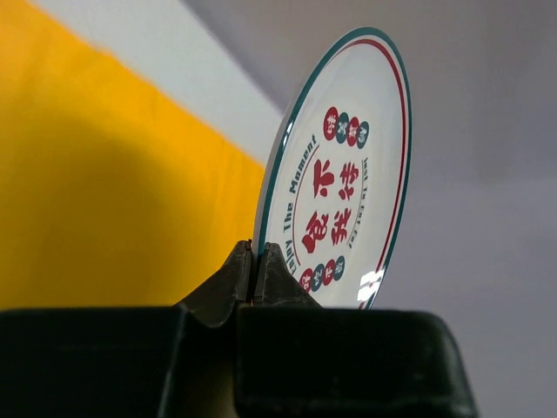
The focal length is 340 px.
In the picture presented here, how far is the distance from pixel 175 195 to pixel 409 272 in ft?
2.31

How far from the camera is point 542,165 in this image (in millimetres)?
737

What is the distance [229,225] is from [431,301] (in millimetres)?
628

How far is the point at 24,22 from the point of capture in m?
0.24

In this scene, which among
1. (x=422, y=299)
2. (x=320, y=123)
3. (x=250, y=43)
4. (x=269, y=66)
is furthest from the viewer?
(x=422, y=299)

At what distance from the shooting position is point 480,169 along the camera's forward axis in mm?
785

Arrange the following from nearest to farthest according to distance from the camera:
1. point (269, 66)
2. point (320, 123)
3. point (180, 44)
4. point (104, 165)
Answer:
point (320, 123), point (104, 165), point (180, 44), point (269, 66)

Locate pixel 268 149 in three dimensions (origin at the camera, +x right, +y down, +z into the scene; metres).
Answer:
(-0.006, -0.103, 0.561)

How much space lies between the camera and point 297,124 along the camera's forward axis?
156 millimetres

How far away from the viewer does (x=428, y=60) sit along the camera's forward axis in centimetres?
46.7

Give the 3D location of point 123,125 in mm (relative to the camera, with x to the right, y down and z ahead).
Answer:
(-137, -79, 313)

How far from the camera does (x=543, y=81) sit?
1.600ft

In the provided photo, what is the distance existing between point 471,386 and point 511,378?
0.08 meters

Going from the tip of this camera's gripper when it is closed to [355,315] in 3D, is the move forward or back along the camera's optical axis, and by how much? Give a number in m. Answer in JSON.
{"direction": "back", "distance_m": 0.115}

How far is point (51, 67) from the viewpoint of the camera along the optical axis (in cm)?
25.9

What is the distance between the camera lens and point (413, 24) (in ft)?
1.34

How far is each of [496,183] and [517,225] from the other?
4.44 inches

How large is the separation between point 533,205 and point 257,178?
68.9 centimetres

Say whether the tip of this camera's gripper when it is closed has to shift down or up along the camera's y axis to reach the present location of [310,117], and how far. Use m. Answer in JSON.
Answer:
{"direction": "up", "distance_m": 0.063}

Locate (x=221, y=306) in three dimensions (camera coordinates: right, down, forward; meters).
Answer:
(-0.012, 0.022, 0.078)

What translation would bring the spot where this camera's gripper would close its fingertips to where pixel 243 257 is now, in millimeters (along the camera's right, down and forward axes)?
(-5, -1, -29)

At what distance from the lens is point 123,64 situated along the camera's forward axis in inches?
12.46

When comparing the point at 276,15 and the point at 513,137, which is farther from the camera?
the point at 513,137

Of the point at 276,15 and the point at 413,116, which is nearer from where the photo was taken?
the point at 276,15

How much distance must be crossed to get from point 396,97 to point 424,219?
0.74 metres

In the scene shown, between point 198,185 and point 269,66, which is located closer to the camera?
point 198,185

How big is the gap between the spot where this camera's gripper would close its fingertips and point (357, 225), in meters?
0.12
